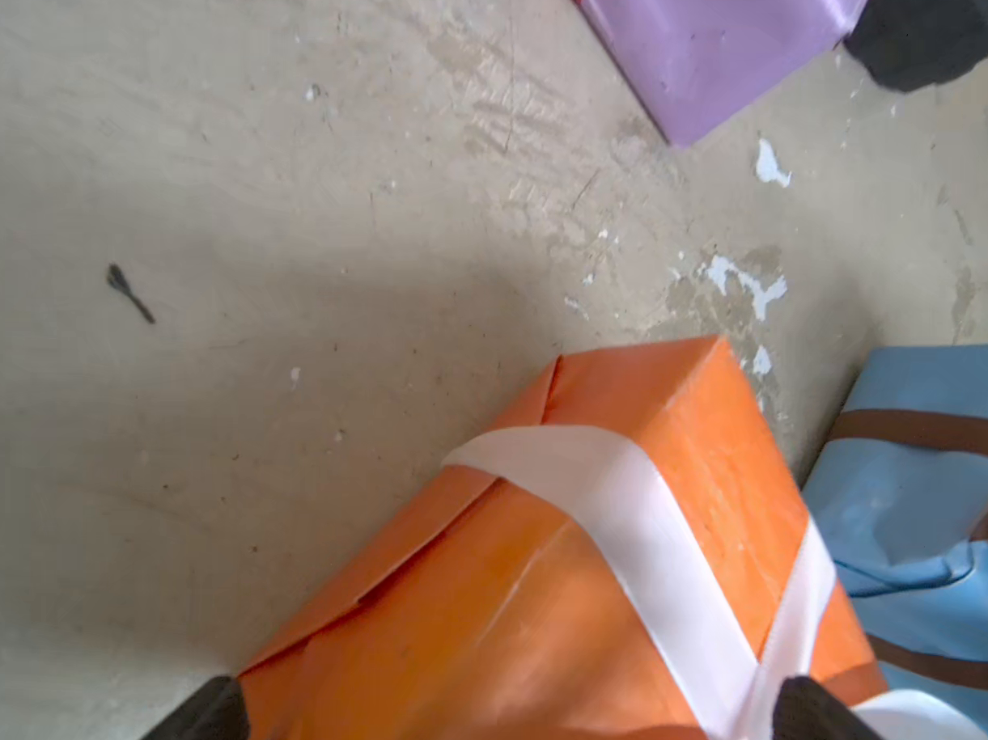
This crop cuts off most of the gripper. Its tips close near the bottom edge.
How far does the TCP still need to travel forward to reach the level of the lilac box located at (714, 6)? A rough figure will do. 16 centimetres
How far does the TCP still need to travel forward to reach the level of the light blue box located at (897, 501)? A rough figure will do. 13 centimetres
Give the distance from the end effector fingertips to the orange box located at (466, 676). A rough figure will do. 1 centimetre
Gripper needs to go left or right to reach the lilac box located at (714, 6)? right
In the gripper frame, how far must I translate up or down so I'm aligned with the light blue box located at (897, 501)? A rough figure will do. down: 6 centimetres
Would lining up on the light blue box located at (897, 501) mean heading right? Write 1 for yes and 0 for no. 1
